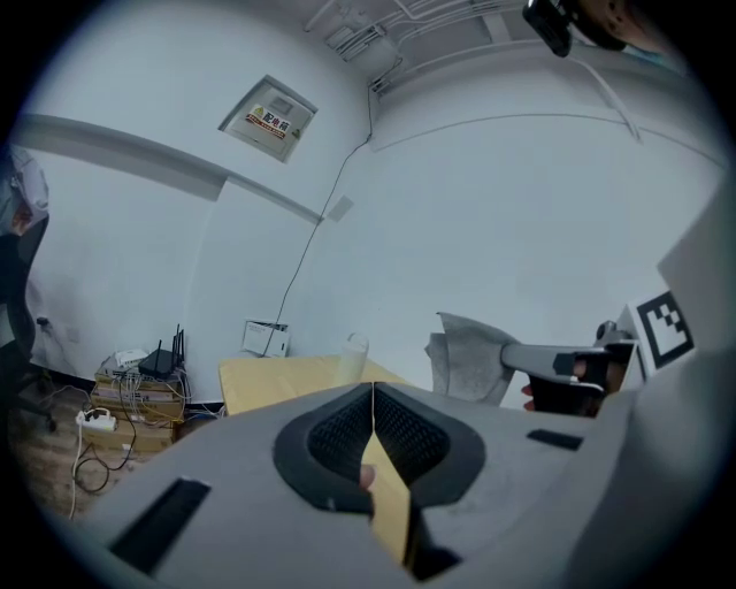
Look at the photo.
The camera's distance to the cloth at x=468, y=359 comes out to 177 mm.
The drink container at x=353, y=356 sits 361 mm from the camera.
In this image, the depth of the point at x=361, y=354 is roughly 364 mm.
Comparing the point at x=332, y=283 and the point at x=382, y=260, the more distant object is the point at x=332, y=283.
